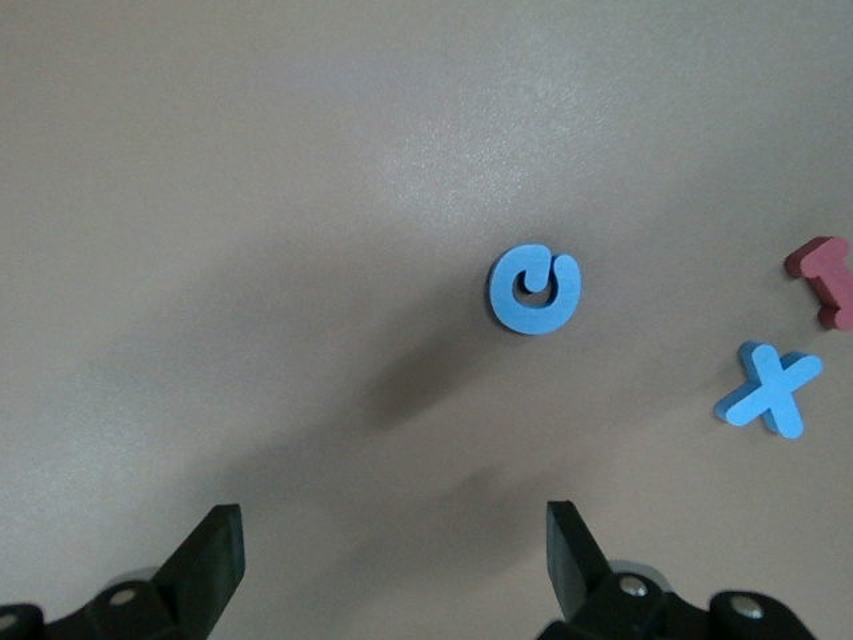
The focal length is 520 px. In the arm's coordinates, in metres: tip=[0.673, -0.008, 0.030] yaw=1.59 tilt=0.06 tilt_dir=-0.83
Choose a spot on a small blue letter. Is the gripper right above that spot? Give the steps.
Small blue letter: pixel (528, 263)
Where the gripper would land: (404, 464)
Gap right in the picture ≈ 0.044 m
Gap up in the picture ≈ 0.076 m
Picture right, in the arm's axes = (cos(yaw), sin(yaw)) = (cos(1.59), sin(1.59)) = (-0.019, 1.000)
Picture up, in the arm's axes = (-sin(yaw), cos(yaw)) = (-1.000, -0.019)
Move = gap right × picture right + gap up × picture up = 0.044 × (-0.019, 1.000) + 0.076 × (-1.000, -0.019) = (-0.077, 0.043) m
Goal = tip + move = (0.673, -0.008) + (-0.077, 0.043) = (0.596, 0.035) m
Length of the move = √((-0.077)² + 0.043²) = 0.088 m
Lined up (within 0.02 m)? 0.088 ≥ 0.02, so no
